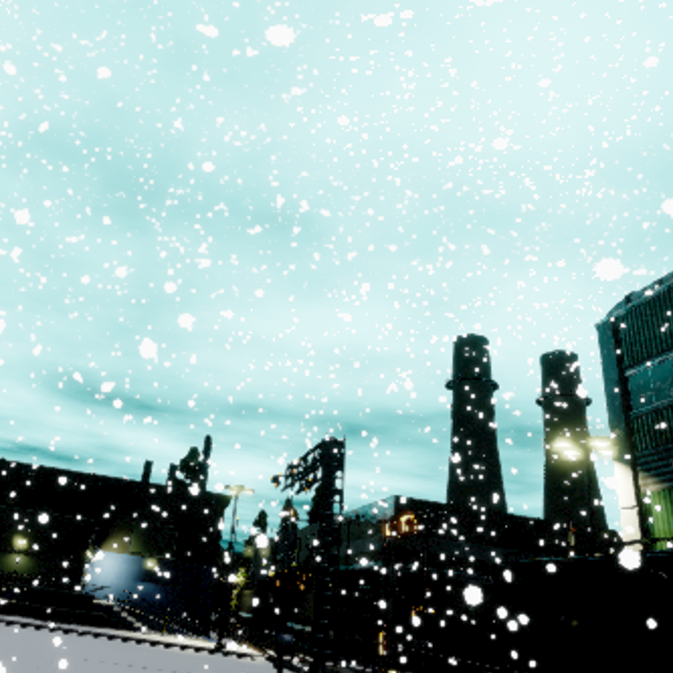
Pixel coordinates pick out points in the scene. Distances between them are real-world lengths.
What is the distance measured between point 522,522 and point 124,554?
30.7m

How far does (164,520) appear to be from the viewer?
5359 cm

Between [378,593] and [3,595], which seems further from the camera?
[378,593]

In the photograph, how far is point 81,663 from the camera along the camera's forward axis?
21.5 metres

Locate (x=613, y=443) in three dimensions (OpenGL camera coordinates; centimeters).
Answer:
(1000, -391, -2679)

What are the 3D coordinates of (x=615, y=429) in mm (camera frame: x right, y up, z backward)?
(10334, -3458, -27436)

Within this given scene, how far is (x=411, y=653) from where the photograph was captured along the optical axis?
1793 inches

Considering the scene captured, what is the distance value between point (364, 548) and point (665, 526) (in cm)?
3211

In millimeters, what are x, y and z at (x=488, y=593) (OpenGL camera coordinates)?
(9534, -17133, -47377)

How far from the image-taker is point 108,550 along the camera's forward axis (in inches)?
2026

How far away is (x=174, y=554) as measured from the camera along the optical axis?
174ft

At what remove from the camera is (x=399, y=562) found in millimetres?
47139

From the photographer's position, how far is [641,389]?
26906 millimetres

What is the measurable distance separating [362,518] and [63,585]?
23579mm

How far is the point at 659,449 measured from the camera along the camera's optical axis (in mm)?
25436

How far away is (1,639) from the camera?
27489mm

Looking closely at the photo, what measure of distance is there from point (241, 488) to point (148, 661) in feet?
56.9

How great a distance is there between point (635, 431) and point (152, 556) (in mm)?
39437

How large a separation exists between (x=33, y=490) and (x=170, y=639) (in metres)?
19.1
